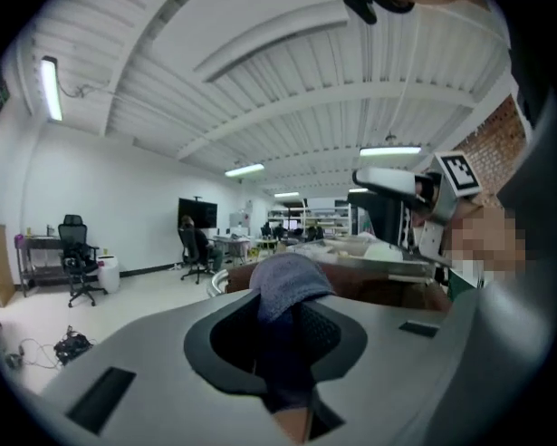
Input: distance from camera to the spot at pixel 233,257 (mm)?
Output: 4124 mm.
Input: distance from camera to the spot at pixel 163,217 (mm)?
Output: 2710 mm.
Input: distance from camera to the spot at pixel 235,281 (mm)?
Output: 299 mm.
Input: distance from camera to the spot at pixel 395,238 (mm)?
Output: 160 mm.
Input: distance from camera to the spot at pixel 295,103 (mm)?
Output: 1502 mm.
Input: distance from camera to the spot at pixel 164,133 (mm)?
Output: 1957 mm.
